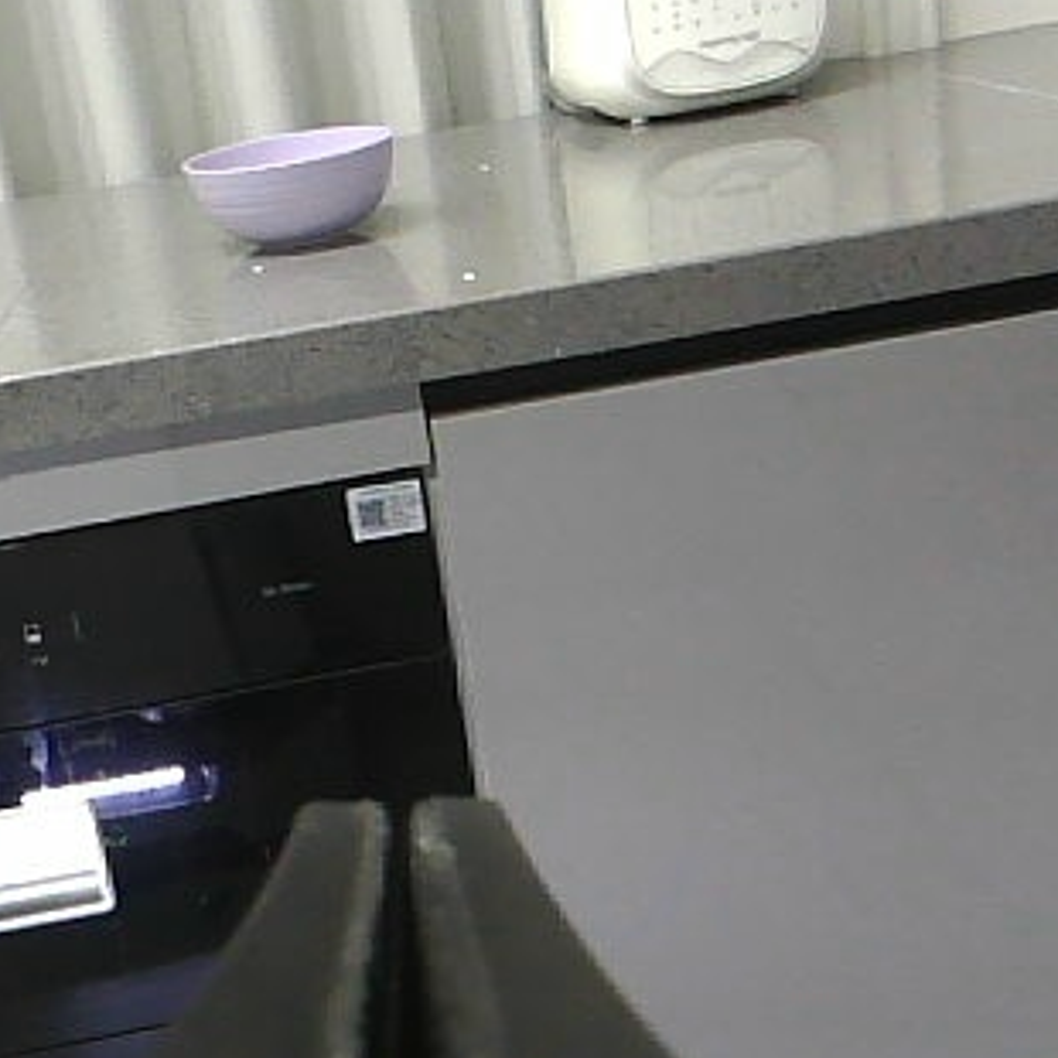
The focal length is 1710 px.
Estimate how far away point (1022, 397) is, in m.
0.925
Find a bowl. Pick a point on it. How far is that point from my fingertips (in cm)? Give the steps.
Where the fingertips would meet: pixel (405, 937), depth ≈ 12.0 cm
Bowl: pixel (308, 182), depth ≈ 102.0 cm
Ahead = object depth - fingertip depth = 102.0 - 12.0 = 90.0 cm
Right of the fingertips ≈ -5.7 cm
Down from the fingertips ≈ -22.6 cm
Distance = √(ahead² + right² + down²) = √(90.0² + (-5.7)² + (-22.6)²) = 93.0 cm
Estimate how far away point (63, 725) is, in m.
0.949
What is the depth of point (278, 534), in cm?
92.2
